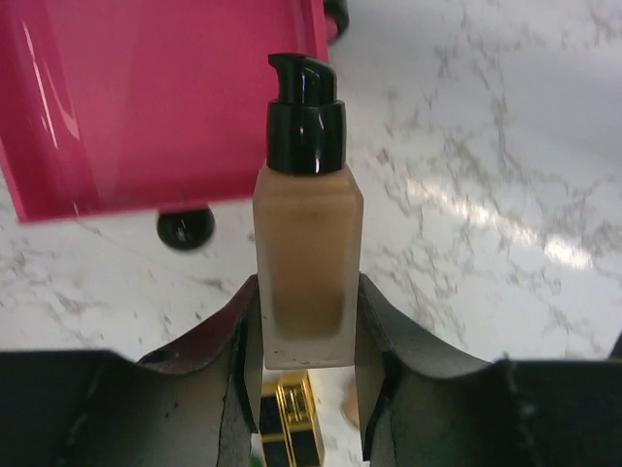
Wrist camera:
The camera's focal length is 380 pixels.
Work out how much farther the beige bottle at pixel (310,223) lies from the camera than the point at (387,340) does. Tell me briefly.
Approximately 2.5cm.

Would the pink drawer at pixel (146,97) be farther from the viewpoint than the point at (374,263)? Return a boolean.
false

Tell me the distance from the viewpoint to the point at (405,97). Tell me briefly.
It's 30.7cm away.

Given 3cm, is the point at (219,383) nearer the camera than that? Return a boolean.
false

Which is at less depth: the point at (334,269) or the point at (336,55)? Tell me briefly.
The point at (334,269) is nearer the lens.

